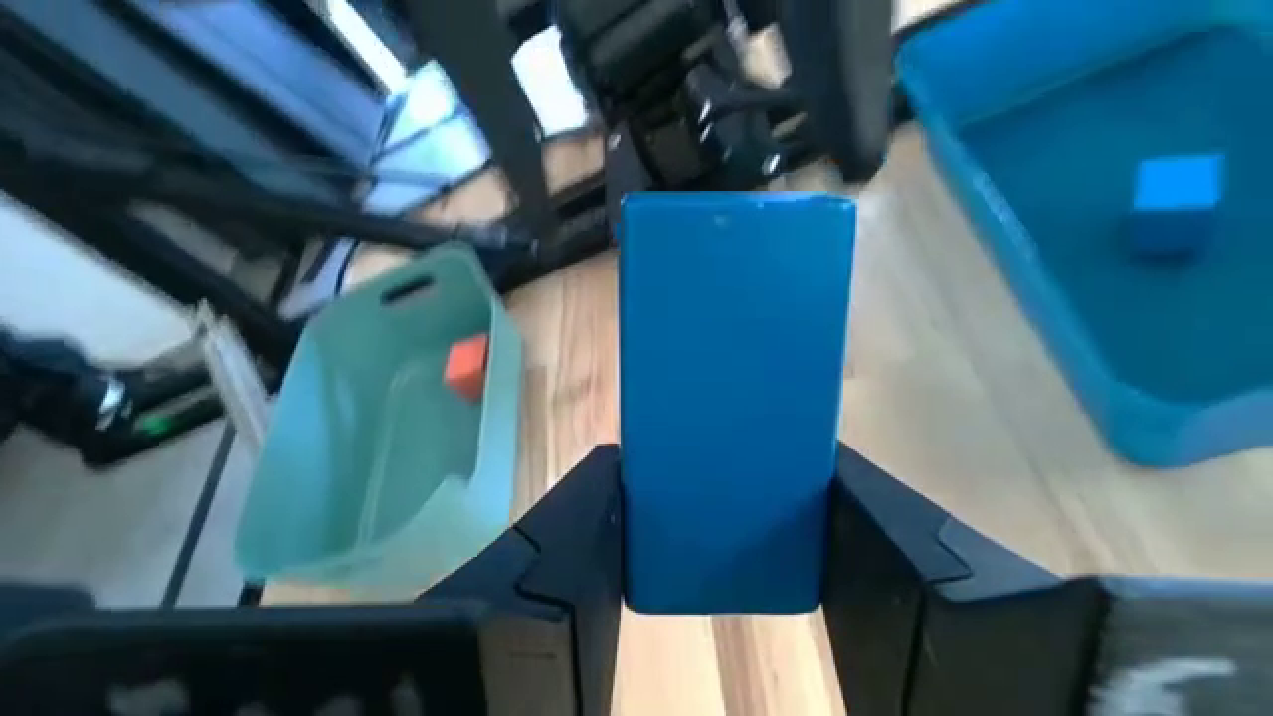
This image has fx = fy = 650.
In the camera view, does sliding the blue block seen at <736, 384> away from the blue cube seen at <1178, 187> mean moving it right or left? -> Left
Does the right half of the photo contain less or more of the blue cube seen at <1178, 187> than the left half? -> More
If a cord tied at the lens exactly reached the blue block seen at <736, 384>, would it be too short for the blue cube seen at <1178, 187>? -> Yes
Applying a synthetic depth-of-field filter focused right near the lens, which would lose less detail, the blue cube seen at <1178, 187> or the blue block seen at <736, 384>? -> The blue block
